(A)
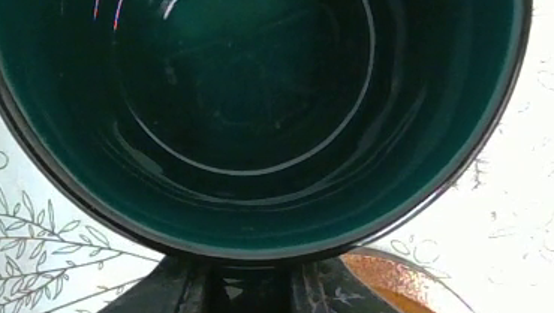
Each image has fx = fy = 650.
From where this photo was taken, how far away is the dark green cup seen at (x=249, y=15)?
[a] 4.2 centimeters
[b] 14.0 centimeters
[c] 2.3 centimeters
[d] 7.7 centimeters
[b] 14.0 centimeters
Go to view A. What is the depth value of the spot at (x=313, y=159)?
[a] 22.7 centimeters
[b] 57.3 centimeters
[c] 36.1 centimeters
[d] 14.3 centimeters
[d] 14.3 centimeters
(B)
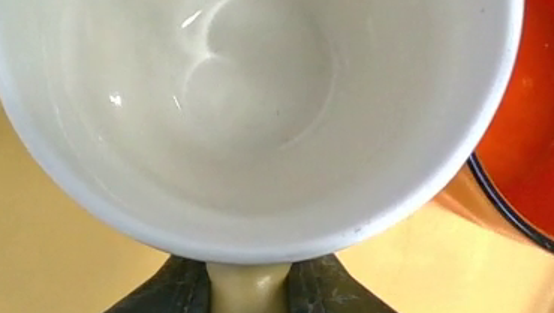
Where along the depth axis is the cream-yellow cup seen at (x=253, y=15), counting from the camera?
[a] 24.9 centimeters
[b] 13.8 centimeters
[b] 13.8 centimeters
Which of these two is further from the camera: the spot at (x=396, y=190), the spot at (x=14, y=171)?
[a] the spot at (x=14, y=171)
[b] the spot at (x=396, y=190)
[a] the spot at (x=14, y=171)
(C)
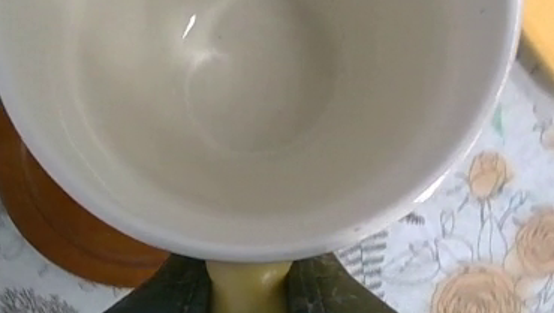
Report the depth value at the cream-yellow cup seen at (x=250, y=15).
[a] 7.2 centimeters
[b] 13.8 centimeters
[b] 13.8 centimeters
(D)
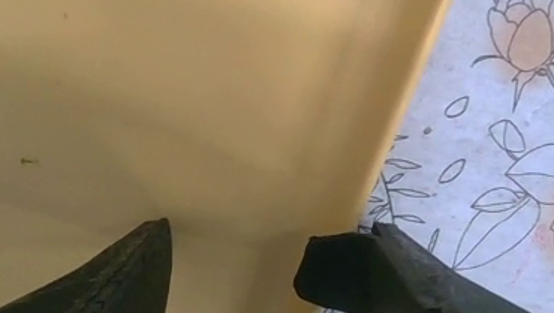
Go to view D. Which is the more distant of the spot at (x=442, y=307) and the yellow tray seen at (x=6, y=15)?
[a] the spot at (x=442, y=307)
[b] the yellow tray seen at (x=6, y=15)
[b] the yellow tray seen at (x=6, y=15)
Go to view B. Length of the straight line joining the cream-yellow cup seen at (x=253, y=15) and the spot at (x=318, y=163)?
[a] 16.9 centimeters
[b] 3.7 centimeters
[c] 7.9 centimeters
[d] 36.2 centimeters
[b] 3.7 centimeters
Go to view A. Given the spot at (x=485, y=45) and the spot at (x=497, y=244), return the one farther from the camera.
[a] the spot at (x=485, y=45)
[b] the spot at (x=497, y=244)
[b] the spot at (x=497, y=244)
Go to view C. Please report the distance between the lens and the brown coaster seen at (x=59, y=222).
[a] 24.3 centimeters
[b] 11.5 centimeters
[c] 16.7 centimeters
[a] 24.3 centimeters
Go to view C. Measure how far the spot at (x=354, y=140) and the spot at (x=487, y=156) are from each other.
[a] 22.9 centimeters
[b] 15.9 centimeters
[b] 15.9 centimeters
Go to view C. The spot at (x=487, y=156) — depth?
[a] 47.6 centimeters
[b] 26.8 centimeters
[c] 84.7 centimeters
[b] 26.8 centimeters
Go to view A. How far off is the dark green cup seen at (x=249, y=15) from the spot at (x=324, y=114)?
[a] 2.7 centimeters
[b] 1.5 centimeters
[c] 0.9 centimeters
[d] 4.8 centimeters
[a] 2.7 centimeters
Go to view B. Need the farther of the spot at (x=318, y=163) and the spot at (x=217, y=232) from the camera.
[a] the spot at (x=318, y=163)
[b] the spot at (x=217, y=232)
[a] the spot at (x=318, y=163)
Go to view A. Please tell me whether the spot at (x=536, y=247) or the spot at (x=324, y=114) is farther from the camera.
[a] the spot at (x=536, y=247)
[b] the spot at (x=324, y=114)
[a] the spot at (x=536, y=247)
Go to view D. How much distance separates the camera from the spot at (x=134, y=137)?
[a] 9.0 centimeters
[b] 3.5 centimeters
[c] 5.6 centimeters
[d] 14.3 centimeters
[d] 14.3 centimeters
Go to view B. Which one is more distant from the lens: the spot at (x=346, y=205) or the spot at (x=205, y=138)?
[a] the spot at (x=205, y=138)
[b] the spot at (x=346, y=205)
[a] the spot at (x=205, y=138)
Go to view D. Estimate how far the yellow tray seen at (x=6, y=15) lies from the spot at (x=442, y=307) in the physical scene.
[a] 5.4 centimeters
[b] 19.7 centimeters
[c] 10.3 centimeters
[c] 10.3 centimeters
